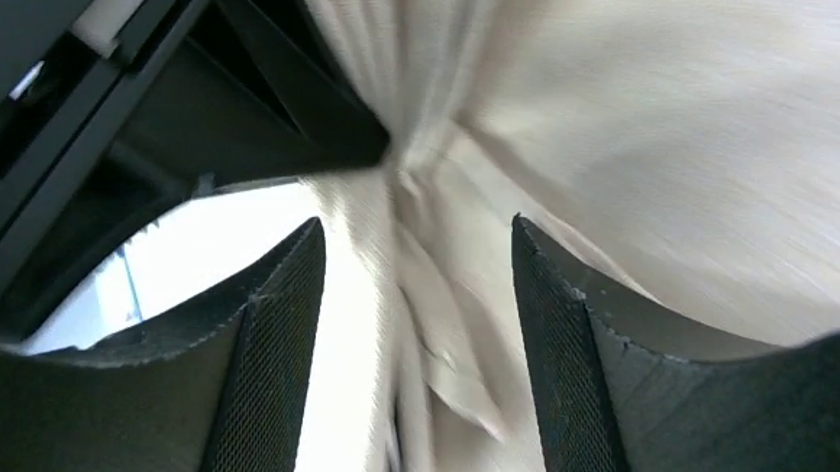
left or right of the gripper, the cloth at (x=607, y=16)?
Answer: right
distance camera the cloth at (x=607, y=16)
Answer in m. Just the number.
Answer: 0.137
